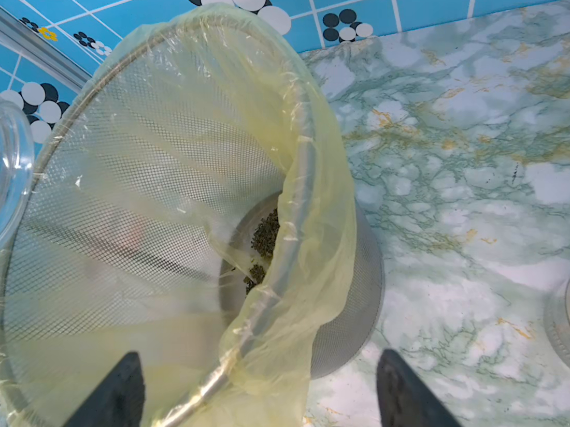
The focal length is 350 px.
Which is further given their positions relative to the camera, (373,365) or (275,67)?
(373,365)

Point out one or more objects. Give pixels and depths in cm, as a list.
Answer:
- yellow-lined bin (163, 46): 26.3 cm

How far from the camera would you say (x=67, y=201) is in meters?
0.30

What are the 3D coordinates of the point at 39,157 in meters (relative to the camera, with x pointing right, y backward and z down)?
(-0.217, -0.281, -0.047)

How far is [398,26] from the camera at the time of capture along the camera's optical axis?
49.7 cm

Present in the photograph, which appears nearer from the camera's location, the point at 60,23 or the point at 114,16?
the point at 114,16

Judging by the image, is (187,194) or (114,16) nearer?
(187,194)

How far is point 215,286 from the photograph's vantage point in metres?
0.47

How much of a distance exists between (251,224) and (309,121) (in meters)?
0.34

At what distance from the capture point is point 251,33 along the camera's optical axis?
20.4 cm

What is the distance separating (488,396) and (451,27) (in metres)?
0.41

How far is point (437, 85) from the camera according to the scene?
0.45m

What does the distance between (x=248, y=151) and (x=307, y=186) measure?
0.805 ft

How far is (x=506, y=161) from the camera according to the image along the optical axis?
39.8 cm

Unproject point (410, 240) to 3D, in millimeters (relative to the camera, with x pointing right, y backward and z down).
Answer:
(137, -410, 25)

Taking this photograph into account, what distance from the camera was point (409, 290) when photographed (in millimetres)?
396

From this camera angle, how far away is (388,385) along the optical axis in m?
0.09

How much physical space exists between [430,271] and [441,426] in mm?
341
